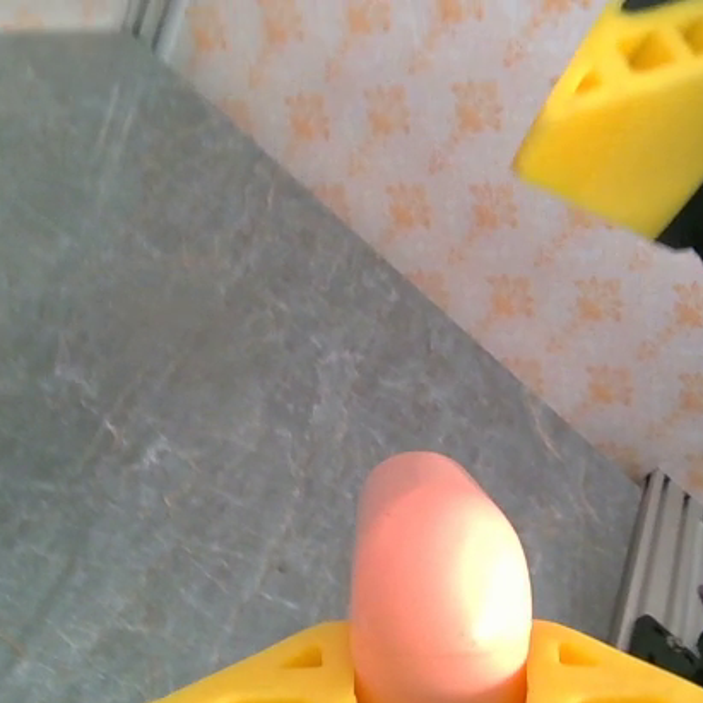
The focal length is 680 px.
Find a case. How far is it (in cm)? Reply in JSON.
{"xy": [438, 616], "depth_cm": 7.0}
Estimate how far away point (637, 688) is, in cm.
7.0
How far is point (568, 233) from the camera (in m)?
0.65
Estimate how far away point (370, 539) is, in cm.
7.7
